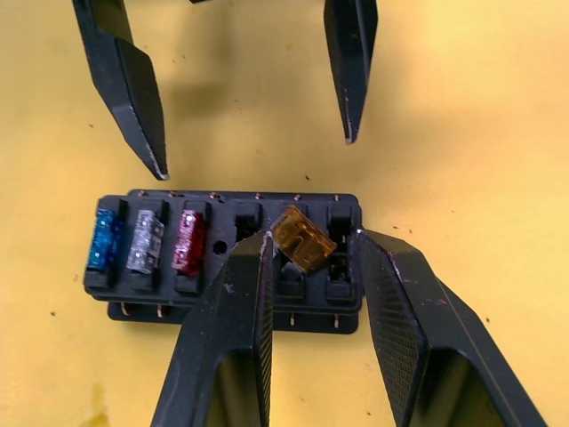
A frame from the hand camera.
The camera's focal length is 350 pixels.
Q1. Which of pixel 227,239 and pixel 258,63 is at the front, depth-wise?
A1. Of pixel 227,239 and pixel 258,63, the one in front from the camera's view is pixel 227,239.

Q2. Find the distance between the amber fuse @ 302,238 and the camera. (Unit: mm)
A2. The picture puts the amber fuse @ 302,238 at a depth of 111 mm.

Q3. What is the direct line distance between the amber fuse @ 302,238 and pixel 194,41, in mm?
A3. Straight-line distance, the amber fuse @ 302,238 to pixel 194,41: 118 mm.

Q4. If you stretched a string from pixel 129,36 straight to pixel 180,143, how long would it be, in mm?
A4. Pixel 129,36 and pixel 180,143 are 45 mm apart.

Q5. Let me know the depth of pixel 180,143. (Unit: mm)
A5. Pixel 180,143 sits 155 mm from the camera.

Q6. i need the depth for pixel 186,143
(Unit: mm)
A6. From where the picture was taken, pixel 186,143 is about 155 mm away.

